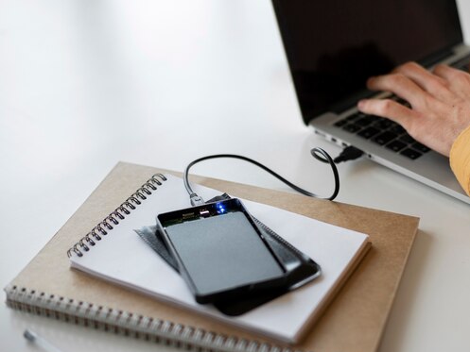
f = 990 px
Ranking the kraft paper notebook cover at (x=183, y=327) and the black cable at (x=314, y=153) by depth, the farther comes out as the black cable.
Ranking the spiral wire binding at (x=183, y=337) and the laptop keyboard at (x=397, y=131) by depth, the farther comes out as the laptop keyboard.
